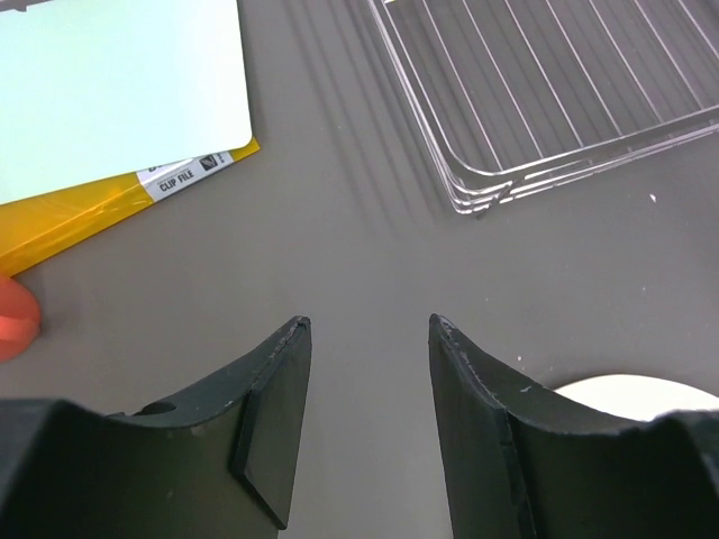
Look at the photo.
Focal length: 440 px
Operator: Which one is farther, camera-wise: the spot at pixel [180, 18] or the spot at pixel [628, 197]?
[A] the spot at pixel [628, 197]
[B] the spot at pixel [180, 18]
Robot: [B] the spot at pixel [180, 18]
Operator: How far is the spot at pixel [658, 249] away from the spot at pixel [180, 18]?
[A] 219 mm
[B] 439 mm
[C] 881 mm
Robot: [B] 439 mm
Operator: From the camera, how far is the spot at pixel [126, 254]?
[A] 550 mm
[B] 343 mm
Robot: [B] 343 mm
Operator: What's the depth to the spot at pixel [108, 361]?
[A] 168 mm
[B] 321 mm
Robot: [B] 321 mm
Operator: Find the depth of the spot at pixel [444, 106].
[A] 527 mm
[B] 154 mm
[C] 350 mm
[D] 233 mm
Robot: [C] 350 mm
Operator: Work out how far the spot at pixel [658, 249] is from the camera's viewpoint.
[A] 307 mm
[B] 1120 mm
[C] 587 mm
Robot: [A] 307 mm
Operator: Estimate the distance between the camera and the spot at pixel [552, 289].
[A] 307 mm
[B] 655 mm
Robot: [A] 307 mm
